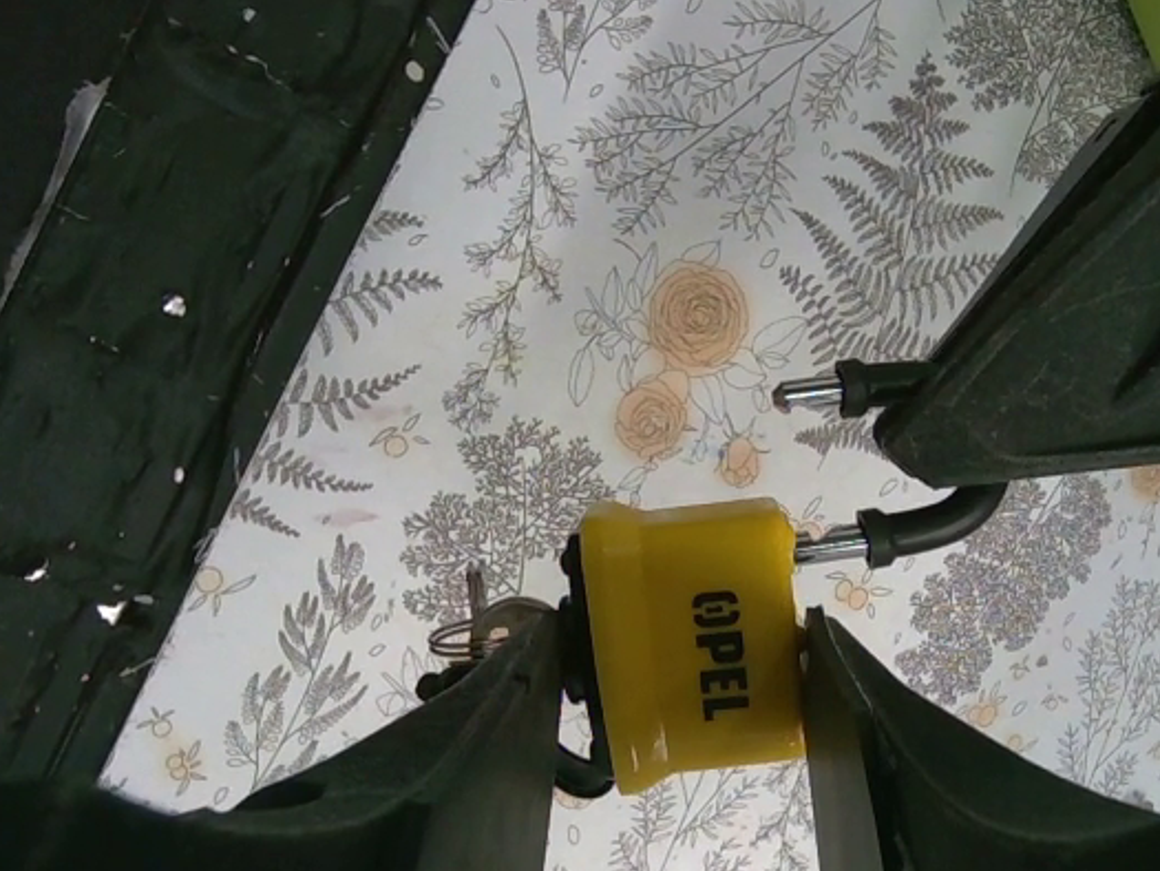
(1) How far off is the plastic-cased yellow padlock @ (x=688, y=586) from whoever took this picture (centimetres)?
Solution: It's 14.0 cm away.
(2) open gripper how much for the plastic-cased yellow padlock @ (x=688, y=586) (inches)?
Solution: Probably around 1.3 in.
